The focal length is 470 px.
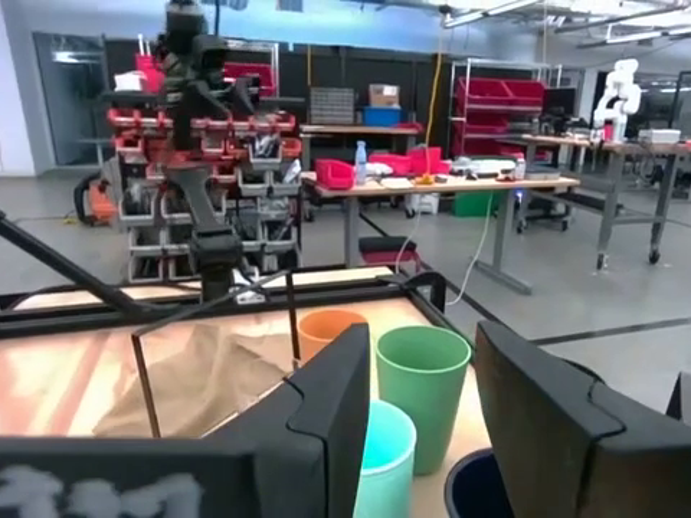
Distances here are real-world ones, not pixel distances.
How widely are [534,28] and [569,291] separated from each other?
139.17 inches

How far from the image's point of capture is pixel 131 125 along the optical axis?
2.090 meters

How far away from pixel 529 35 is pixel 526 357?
5914mm

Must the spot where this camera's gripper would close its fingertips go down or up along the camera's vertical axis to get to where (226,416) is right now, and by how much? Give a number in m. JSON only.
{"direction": "down", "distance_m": 0.162}

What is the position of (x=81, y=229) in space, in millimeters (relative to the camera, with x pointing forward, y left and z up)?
(3697, 2011, 225)

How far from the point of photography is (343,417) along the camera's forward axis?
71 millimetres

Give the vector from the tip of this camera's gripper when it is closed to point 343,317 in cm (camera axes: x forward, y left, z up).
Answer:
(40.2, 1.9, -4.4)

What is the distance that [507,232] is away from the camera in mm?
3241

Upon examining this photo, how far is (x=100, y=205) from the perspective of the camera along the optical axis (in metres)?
3.541

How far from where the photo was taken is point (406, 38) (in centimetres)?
488.0

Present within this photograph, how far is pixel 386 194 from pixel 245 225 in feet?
2.353

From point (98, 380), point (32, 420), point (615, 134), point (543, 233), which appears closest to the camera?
point (32, 420)

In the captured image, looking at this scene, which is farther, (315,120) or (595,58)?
(595,58)

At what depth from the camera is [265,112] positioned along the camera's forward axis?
7.129 ft

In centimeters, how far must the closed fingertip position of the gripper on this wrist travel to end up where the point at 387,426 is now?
28.4

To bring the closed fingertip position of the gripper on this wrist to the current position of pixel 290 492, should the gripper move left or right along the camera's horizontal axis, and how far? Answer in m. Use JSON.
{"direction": "left", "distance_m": 0.023}

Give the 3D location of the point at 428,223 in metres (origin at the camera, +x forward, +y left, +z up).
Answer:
(4.208, -0.758, 0.320)

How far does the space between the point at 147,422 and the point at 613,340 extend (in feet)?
8.061

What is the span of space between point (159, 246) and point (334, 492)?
230.7cm

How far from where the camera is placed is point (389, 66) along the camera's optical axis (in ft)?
13.898

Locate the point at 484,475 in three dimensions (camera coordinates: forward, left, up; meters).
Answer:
(0.319, -0.097, -0.152)

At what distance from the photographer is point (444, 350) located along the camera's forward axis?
0.424 meters

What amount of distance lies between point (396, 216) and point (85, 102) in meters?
3.378

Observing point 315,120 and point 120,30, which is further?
point 120,30

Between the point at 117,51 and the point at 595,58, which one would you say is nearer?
the point at 117,51

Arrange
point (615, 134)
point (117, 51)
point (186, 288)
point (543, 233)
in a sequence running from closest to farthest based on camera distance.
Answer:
1. point (186, 288)
2. point (615, 134)
3. point (117, 51)
4. point (543, 233)

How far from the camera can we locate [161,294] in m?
0.892
